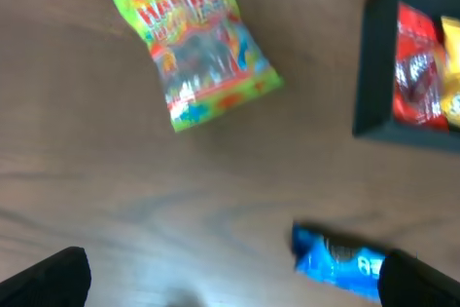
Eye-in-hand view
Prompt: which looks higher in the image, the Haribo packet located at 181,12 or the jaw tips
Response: the Haribo packet located at 181,12

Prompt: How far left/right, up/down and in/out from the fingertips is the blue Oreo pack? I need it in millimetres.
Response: right 117, down 182, forward 178

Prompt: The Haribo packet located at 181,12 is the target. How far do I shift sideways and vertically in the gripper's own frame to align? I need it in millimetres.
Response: left 59, up 58

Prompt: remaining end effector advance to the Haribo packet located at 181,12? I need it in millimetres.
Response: 332

